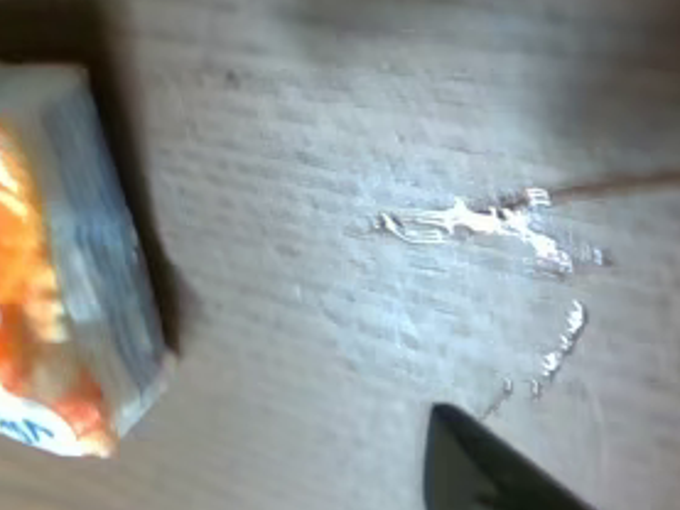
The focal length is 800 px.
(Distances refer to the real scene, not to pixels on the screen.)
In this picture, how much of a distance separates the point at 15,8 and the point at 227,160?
0.045 m

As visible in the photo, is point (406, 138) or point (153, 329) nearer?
point (406, 138)

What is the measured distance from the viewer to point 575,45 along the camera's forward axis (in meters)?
0.105

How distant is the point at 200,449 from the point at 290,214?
7.7 centimetres

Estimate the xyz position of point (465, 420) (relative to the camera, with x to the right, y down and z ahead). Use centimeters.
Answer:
(1.3, 1.8, 9.3)

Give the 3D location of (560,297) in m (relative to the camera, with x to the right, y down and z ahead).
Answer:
(0.032, 0.006, 0.129)

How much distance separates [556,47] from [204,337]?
0.089 metres

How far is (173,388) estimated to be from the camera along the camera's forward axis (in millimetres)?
176

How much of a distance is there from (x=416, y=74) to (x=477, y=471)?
0.056 m

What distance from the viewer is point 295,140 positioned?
12.6 cm

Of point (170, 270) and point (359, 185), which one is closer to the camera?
point (359, 185)

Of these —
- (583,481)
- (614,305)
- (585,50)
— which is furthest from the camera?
(583,481)

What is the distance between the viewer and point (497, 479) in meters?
0.081

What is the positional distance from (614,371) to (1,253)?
0.321 feet

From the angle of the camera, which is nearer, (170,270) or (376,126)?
(376,126)

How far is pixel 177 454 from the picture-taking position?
0.628ft

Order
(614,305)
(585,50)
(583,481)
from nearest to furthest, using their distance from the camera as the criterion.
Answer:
(585,50) → (614,305) → (583,481)

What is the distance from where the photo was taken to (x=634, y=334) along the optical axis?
12.9cm

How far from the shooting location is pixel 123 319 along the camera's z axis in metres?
0.149

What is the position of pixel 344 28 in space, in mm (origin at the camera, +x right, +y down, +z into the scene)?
(1, -32, 113)

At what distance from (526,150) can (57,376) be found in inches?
3.37

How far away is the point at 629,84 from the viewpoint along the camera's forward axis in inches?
4.19

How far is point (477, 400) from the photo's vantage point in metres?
0.148
